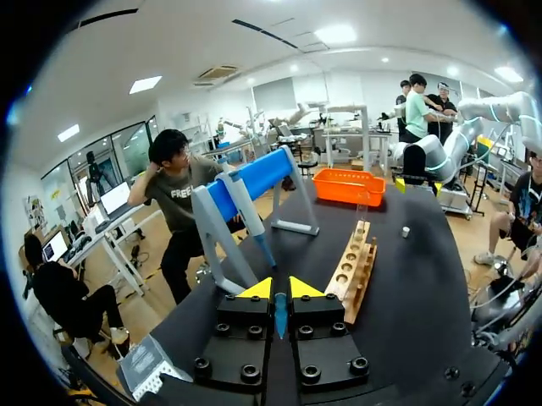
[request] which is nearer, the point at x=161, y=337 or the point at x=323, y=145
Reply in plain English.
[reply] The point at x=161, y=337 is closest.
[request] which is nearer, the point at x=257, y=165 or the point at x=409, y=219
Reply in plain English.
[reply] The point at x=257, y=165 is closest.
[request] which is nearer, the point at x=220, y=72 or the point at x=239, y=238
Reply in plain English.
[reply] The point at x=239, y=238 is closest.
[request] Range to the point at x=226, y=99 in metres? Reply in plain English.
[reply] That's 4.83 m.
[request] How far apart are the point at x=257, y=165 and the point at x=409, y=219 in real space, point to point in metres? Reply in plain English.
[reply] They're about 0.54 m apart.
